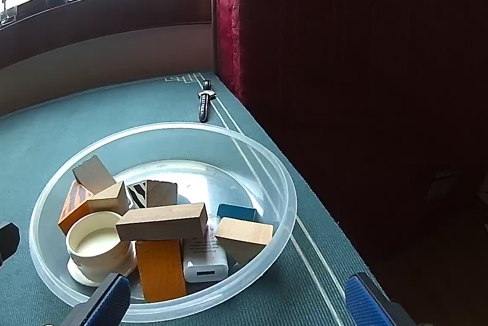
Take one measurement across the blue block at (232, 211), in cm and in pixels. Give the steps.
True span ≈ 3.2 cm
Opposite edges: (217, 210), (256, 214)
Span in pixels = √((256 − 217)² + (214 − 210)²) = 39 px
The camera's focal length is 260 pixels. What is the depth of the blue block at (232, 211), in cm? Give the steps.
Depth = focal length × true span / span in pixels = 260 × 3.2 / 39 = 21.3 cm
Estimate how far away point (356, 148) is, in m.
0.596
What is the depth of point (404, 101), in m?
0.557
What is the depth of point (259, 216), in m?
0.234
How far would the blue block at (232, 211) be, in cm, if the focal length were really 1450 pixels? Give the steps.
Depth = focal length × true span / span in pixels = 1450 × 3.2 / 39 = 119.0 cm
